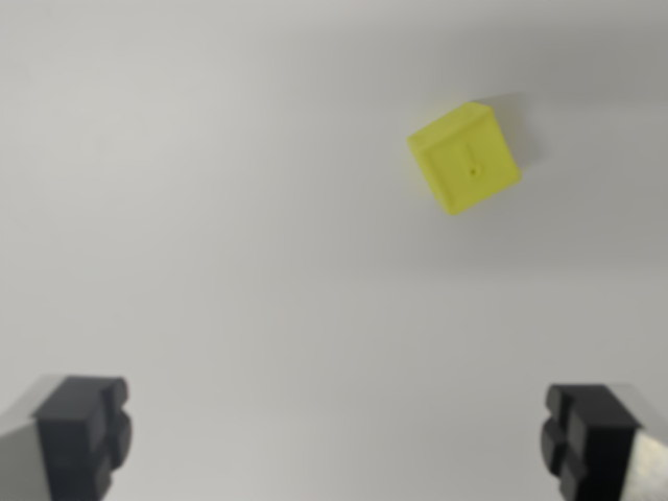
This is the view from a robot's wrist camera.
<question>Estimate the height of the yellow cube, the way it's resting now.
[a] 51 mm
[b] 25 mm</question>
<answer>[a] 51 mm</answer>
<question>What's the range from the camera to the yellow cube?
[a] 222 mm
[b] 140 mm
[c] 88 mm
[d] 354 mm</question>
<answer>[d] 354 mm</answer>
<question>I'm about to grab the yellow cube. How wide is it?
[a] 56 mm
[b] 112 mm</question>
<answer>[a] 56 mm</answer>
